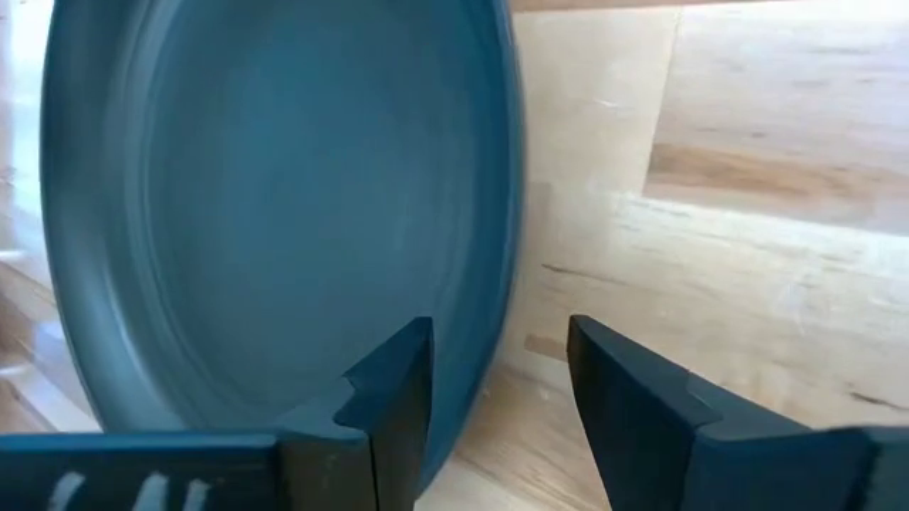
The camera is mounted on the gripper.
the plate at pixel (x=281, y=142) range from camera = 18.3 cm
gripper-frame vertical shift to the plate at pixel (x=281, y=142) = Up by 3.4 cm
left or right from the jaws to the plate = Left
